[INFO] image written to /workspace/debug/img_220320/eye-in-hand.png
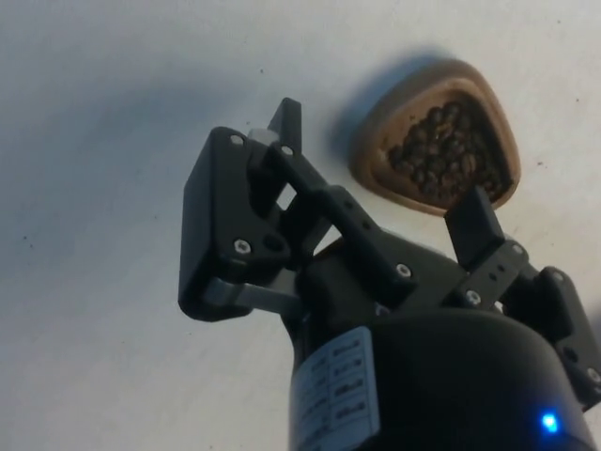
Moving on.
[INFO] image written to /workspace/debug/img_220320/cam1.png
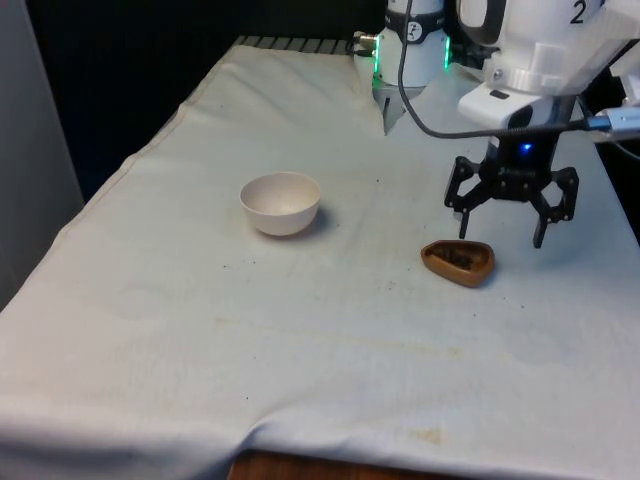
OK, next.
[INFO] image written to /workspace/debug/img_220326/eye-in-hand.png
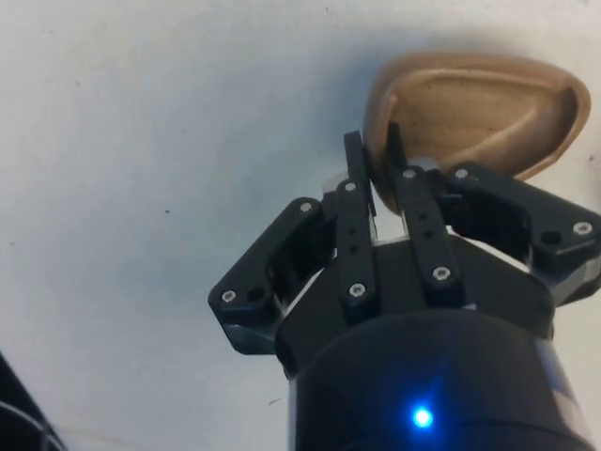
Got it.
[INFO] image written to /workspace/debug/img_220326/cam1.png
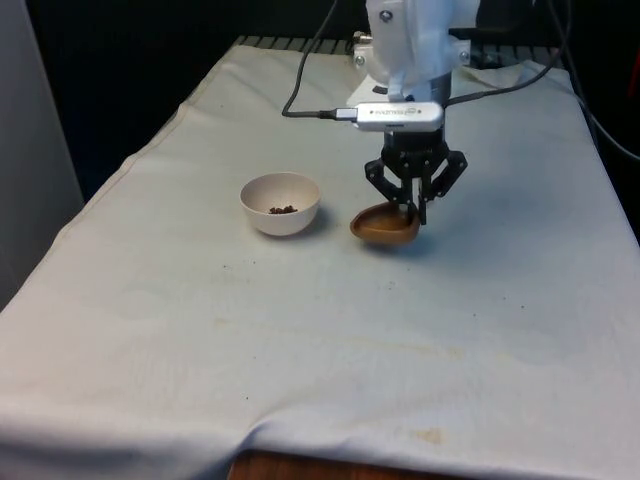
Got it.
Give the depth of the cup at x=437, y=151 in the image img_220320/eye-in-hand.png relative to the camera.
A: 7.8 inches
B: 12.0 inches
B
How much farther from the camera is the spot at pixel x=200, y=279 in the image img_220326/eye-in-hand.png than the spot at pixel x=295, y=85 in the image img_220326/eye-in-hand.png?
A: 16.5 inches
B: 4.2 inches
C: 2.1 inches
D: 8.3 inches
B
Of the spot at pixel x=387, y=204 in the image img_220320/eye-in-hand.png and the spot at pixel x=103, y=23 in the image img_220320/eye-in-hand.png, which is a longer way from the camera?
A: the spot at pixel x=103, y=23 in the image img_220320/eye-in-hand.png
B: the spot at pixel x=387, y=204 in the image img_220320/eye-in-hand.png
B
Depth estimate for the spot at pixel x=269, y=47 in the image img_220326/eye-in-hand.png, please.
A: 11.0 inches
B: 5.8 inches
A
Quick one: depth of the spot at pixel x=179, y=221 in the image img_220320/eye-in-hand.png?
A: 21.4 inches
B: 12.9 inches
B
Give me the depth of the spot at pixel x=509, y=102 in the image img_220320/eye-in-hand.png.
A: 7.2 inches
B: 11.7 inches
B
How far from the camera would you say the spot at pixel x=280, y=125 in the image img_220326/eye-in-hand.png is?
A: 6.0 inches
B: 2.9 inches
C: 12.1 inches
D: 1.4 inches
C
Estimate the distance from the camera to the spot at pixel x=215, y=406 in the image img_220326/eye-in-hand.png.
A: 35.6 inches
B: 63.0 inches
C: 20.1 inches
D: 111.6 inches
C
